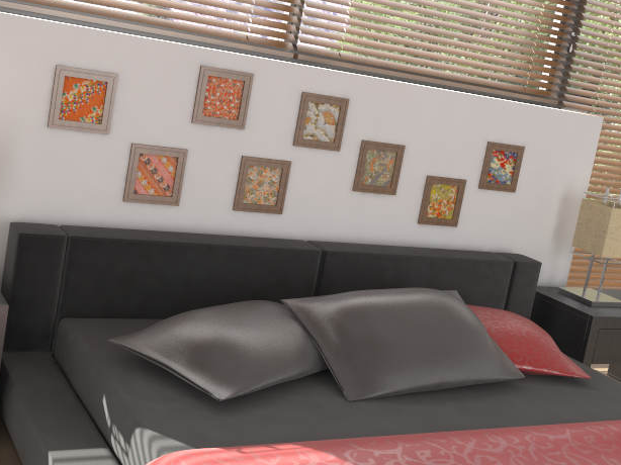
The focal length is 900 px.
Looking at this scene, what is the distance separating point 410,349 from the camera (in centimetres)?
271

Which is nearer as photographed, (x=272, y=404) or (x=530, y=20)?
(x=272, y=404)

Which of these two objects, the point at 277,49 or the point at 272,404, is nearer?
the point at 272,404

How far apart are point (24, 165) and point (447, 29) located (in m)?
1.97

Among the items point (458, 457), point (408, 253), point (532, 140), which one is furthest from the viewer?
point (532, 140)

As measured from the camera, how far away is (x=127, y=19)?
3119mm

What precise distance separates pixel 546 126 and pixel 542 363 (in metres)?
1.21

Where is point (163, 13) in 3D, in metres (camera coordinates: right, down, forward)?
(-0.53, -0.79, 3.19)

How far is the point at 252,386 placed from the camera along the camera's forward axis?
2.41 meters

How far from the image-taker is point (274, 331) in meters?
2.64

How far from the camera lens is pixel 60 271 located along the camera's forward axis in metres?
2.77

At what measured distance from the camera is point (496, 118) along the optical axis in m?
3.70

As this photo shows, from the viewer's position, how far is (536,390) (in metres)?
2.95

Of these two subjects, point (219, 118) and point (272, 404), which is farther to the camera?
point (219, 118)

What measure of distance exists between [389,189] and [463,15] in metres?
0.95

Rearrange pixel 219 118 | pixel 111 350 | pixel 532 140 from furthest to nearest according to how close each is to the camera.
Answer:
pixel 532 140, pixel 219 118, pixel 111 350

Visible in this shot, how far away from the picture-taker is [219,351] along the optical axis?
8.02ft

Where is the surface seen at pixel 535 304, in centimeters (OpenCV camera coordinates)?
(96, 31, 390)

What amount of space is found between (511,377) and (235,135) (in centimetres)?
123

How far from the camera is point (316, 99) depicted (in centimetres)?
326

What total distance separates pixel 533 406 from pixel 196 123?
1.43 m

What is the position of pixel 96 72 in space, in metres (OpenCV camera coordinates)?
(-0.69, -0.51, 2.84)

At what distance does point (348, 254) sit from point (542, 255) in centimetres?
116
